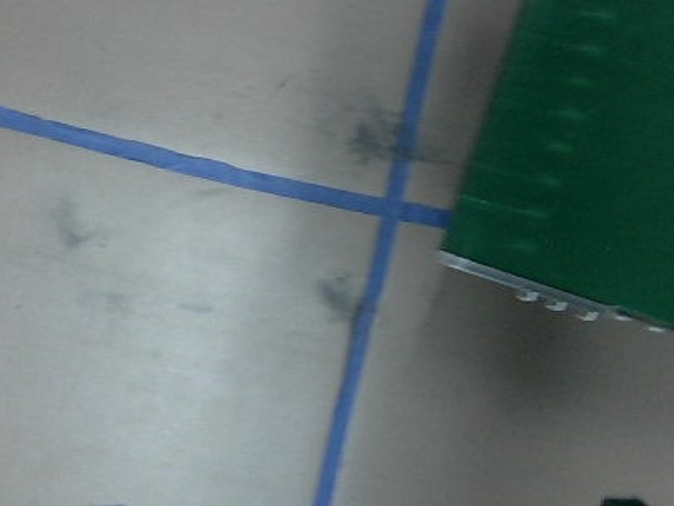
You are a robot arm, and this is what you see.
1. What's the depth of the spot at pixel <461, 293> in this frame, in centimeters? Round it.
roughly 42 centimeters
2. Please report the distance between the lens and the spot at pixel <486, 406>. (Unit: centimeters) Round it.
roughly 43 centimeters
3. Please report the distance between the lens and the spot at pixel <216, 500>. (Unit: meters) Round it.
roughly 0.43 meters
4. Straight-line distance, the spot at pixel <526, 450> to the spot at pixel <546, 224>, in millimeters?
roughly 152 millimeters
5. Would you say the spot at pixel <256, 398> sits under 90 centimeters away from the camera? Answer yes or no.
yes
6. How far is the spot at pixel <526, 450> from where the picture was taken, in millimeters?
roughly 438 millimeters
